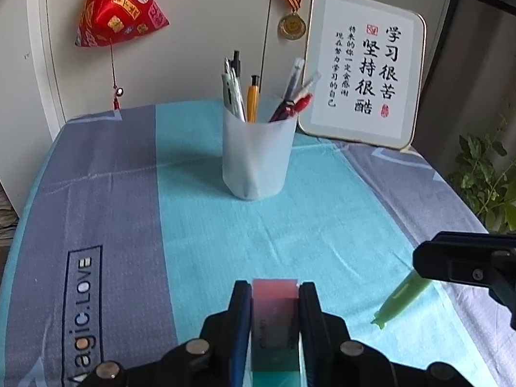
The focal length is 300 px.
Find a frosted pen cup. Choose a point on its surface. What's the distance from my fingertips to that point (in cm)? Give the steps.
Where the fingertips would meet: pixel (278, 293), depth ≈ 13.1 cm
Frosted pen cup: pixel (256, 149), depth ≈ 27.8 cm
Ahead = object depth - fingertip depth = 27.8 - 13.1 = 14.7 cm
Right of the fingertips ≈ -2.1 cm
Down from the fingertips ≈ -9.8 cm
Total distance = √(ahead² + right² + down²) = √(14.7² + (-2.1)² + (-9.8)²) = 17.8 cm
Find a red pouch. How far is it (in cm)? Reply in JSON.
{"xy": [119, 9], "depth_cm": 36.7}
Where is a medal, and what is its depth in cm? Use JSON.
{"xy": [291, 27], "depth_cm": 60.3}
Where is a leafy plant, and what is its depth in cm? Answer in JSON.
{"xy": [495, 195], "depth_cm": 53.1}
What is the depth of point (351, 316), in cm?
23.9
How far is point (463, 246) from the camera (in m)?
0.116
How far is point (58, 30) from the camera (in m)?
0.427
